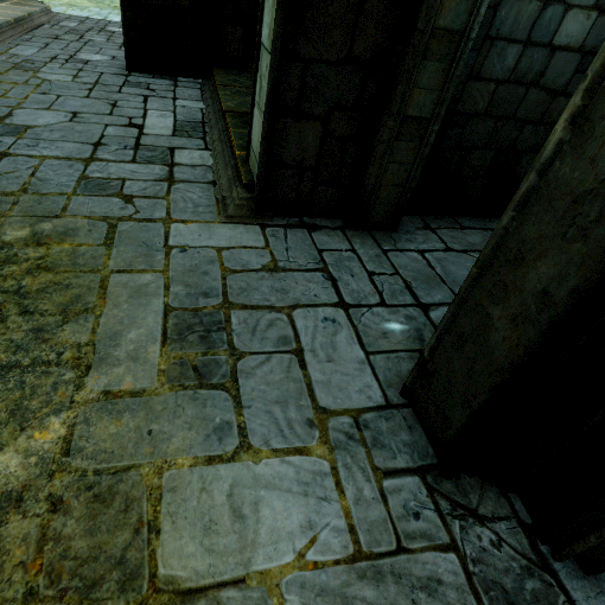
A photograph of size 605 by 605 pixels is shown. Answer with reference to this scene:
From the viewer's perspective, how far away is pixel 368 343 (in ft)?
9.47

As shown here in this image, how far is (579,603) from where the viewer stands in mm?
1899

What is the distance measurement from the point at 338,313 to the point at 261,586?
1.86 m

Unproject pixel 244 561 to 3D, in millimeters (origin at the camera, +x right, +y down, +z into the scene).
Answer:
(-259, 1144, 1717)

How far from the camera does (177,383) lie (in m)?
2.30

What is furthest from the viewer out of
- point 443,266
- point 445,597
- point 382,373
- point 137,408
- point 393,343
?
point 443,266

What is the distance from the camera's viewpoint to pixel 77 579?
1.54 metres

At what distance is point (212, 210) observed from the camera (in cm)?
391

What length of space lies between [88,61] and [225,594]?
9.86 meters

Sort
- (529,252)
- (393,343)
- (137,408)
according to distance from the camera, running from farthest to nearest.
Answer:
(393,343), (137,408), (529,252)

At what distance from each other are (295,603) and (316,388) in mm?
1104

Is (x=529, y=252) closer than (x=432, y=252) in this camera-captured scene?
Yes

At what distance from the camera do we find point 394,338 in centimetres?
300

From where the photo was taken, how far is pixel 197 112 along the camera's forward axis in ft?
20.6

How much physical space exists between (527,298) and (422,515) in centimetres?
121

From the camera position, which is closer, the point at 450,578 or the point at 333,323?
the point at 450,578

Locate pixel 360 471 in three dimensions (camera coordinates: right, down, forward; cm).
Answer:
(31, 92, 214)

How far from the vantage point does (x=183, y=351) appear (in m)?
2.49

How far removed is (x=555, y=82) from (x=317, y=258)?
3.03 meters

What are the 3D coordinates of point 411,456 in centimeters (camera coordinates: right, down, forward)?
(62, 88, 227)

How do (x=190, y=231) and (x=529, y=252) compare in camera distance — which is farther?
(x=190, y=231)

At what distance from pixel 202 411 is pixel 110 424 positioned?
0.49 metres

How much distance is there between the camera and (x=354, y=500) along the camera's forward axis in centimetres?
202
